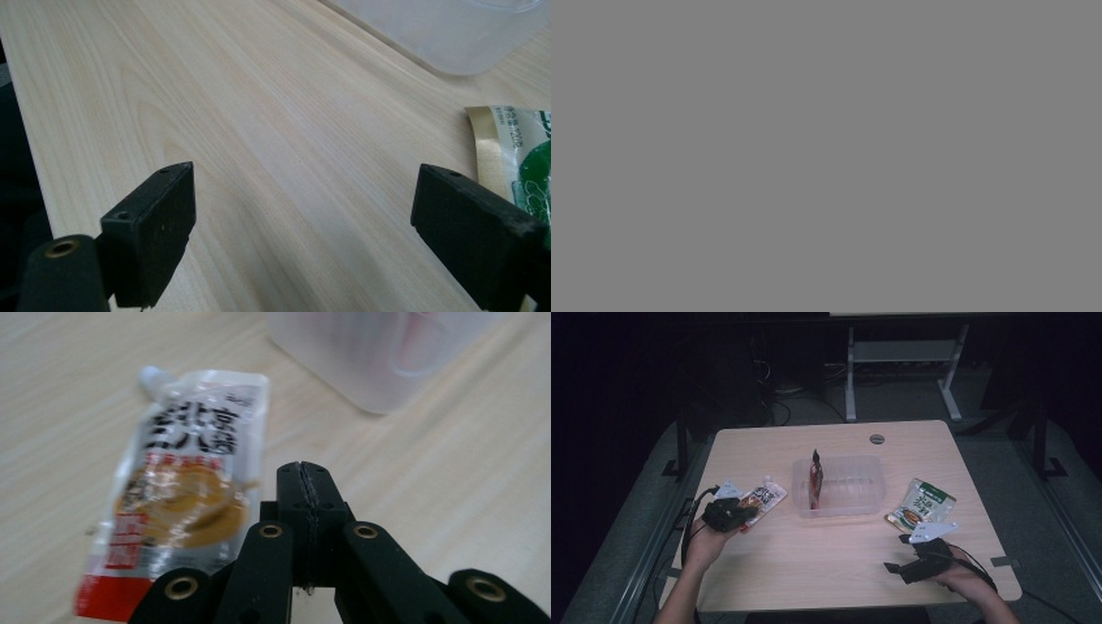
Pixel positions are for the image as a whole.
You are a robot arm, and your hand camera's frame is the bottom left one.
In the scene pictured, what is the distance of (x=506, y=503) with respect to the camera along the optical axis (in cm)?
17.7

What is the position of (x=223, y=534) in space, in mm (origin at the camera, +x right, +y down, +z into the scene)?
(-28, 36, 154)

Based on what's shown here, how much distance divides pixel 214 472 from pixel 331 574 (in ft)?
0.362

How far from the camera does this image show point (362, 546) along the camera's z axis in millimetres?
64

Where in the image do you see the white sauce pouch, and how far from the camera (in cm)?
(185, 493), 16.3 cm

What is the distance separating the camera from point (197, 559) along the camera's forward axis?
0.146 m

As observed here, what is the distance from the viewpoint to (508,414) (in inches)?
8.19

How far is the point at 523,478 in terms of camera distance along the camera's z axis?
7.26 inches

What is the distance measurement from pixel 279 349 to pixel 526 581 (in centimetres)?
22.7

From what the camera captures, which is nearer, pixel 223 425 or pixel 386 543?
pixel 386 543

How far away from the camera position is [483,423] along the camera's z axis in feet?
0.671

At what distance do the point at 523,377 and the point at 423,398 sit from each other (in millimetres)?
88

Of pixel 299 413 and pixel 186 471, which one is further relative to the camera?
pixel 299 413

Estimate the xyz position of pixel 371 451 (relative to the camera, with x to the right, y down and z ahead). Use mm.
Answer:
(66, -11, 194)

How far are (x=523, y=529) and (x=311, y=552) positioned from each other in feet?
0.553

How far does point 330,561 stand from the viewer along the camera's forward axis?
7.7 centimetres

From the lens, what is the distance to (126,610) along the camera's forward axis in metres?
0.139

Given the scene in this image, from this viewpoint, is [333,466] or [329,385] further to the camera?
[329,385]
